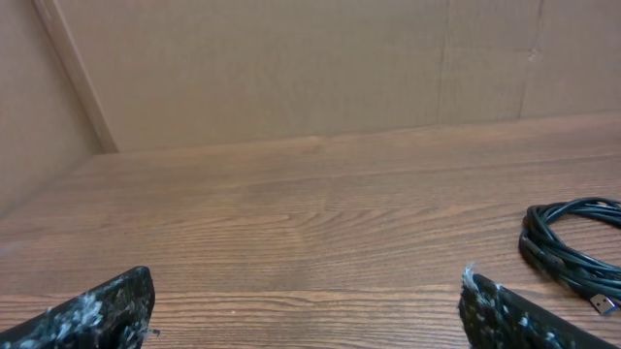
fingertips to the small metallic plug under 30 in? Answer in JSON. Answer: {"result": true}
